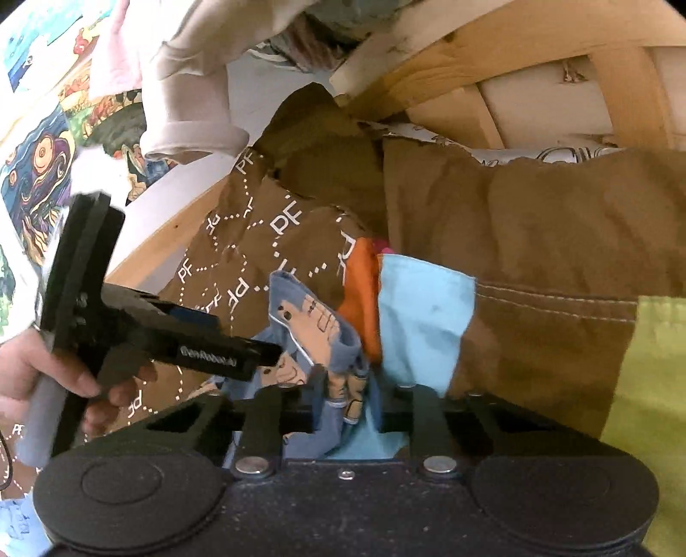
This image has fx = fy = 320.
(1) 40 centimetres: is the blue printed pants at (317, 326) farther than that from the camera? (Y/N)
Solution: N
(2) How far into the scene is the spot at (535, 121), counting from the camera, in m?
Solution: approximately 0.217 metres
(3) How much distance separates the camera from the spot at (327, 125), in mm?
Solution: approximately 345 millimetres
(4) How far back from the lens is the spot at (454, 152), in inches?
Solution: approximately 8.0 inches
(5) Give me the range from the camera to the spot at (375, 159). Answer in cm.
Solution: approximately 30.1 centimetres
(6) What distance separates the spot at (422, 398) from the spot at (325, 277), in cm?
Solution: approximately 14.7 centimetres
